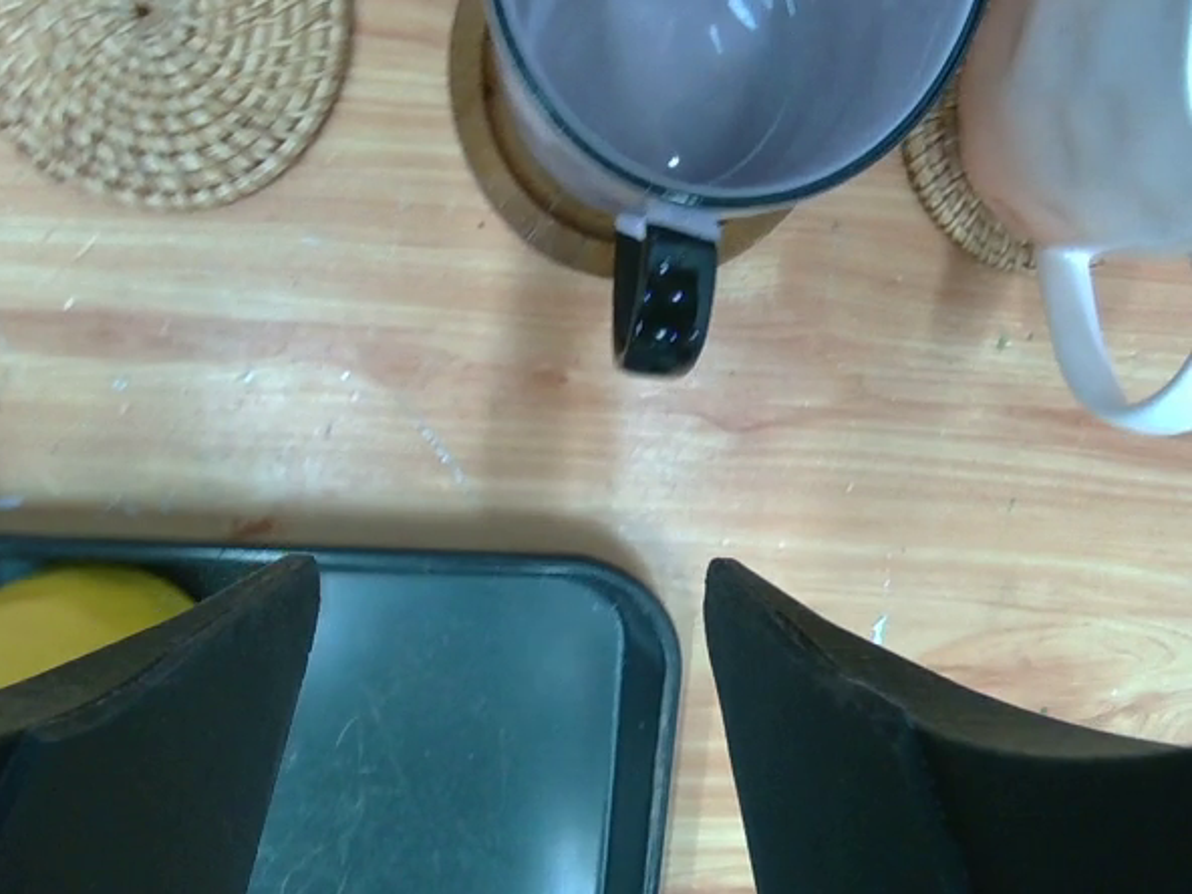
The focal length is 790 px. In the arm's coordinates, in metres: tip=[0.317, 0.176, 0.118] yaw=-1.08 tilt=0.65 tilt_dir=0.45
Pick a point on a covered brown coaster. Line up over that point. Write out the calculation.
Covered brown coaster: pixel (508, 192)
Spot straight below the gripper: (509, 470)
Offset right in the picture ≈ 0.000 m
Offset up in the picture ≈ 0.083 m
Picture right, in the arm's axes = (cos(yaw), sin(yaw)) = (cos(-1.08), sin(-1.08)) = (0.471, -0.882)
Picture up, in the arm's axes = (-sin(yaw), cos(yaw)) = (0.882, 0.471)
Move = offset right × picture right + offset up × picture up = 0.000 × (0.471, -0.882) + 0.083 × (0.882, 0.471) = (0.073, 0.039) m
Target = tip + move = (0.317, 0.176) + (0.073, 0.039) = (0.390, 0.215) m
Distance to move = √(0.073² + 0.039²) = 0.083 m
Lined up to begin with (within 0.02 m)? 0.083 ≥ 0.02, so no
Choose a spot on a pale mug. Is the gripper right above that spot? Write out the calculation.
Pale mug: pixel (1082, 101)
Spot straight below the gripper: (509, 470)
Offset right in the picture ≈ 0.121 m
Offset up in the picture ≈ 0.094 m
Picture right, in the arm's axes = (cos(yaw), sin(yaw)) = (cos(-1.08), sin(-1.08)) = (0.471, -0.882)
Picture up, in the arm's axes = (-sin(yaw), cos(yaw)) = (0.882, 0.471)
Move = offset right × picture right + offset up × picture up = 0.121 × (0.471, -0.882) + 0.094 × (0.882, 0.471) = (0.140, -0.062) m
Target = tip + move = (0.317, 0.176) + (0.140, -0.062) = (0.457, 0.114) m
Distance to move = √(0.140² + (-0.062)²) = 0.153 m
Lined up (within 0.02 m)? 0.153 ≥ 0.02, so no
